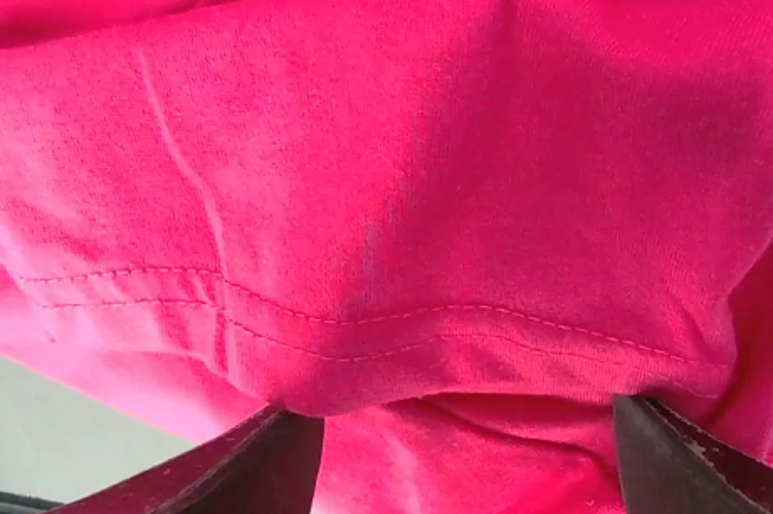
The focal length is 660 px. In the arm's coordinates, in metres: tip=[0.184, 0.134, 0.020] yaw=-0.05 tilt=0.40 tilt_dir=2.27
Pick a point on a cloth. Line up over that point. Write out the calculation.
Cloth: at (437, 177)
Spot straight below the gripper: (467, 398)
Gap right in the picture ≈ -0.002 m
Gap up in the picture ≈ 0.058 m
Picture right, in the arm's axes = (cos(yaw), sin(yaw)) = (cos(-0.05), sin(-0.05)) = (0.999, -0.050)
Picture up, in the arm's axes = (-sin(yaw), cos(yaw)) = (0.050, 0.999)
Move = gap right · picture right + gap up · picture up = -0.002 · (0.999, -0.050) + 0.058 · (0.050, 0.999) = (0.001, 0.058) m
New position = tip + move = (0.184, 0.134) + (0.001, 0.058) = (0.185, 0.192) m
Length of the move = √(0.001² + 0.058²) = 0.058 m
Lined up before moving (within 0.02 m)? 0.058 ≥ 0.02, so no
